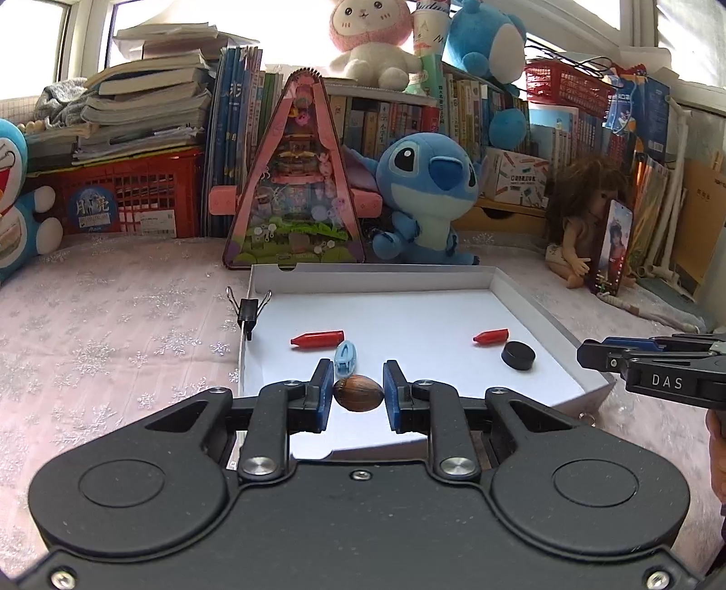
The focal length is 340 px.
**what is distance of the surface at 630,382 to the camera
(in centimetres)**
14.5 centimetres

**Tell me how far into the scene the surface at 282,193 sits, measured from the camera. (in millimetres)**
388 millimetres

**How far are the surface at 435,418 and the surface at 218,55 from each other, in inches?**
21.5 inches

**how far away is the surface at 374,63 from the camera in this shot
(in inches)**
18.9 inches

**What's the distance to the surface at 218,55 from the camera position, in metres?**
0.391 metres

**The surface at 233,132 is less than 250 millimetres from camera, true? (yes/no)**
no

